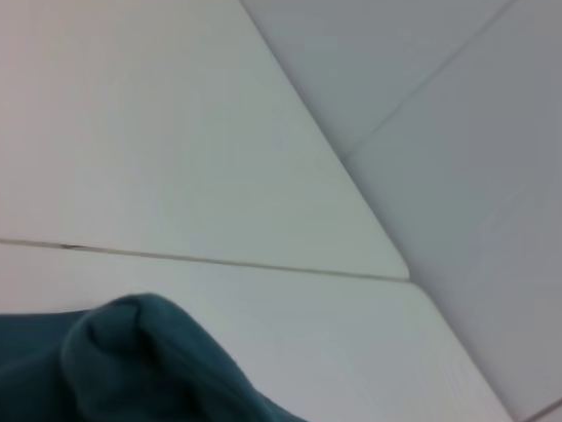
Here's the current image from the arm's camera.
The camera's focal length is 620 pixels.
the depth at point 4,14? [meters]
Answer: 0.477 metres
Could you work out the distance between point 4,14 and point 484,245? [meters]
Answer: 0.525 metres
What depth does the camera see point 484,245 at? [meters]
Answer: 0.702 metres
